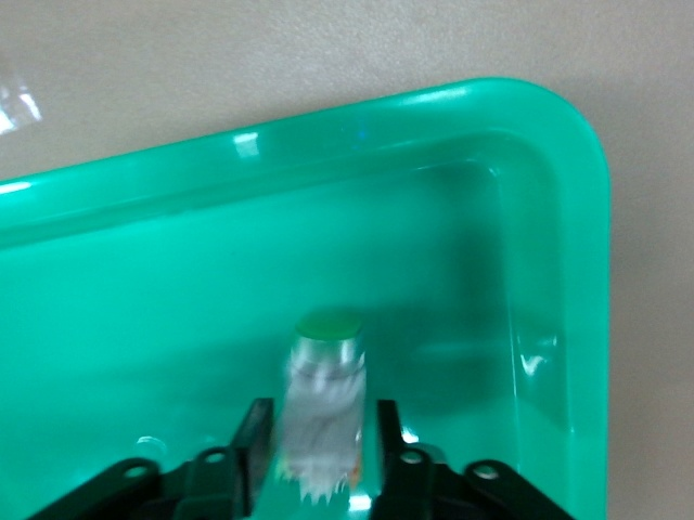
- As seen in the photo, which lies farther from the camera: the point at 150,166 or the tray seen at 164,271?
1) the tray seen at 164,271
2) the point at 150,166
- 1
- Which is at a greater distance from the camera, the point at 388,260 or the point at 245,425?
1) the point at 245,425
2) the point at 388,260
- 2
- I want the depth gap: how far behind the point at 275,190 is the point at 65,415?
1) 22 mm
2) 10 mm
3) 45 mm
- 3
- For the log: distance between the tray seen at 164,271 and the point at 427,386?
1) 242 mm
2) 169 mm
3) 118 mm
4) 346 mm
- 3
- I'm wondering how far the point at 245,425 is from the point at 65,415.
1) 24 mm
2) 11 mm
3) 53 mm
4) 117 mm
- 4
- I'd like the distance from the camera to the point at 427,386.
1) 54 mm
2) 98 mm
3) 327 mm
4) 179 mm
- 4
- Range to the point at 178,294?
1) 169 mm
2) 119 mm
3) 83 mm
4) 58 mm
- 1
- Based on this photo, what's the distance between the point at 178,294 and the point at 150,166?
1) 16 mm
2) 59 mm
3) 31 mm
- 2
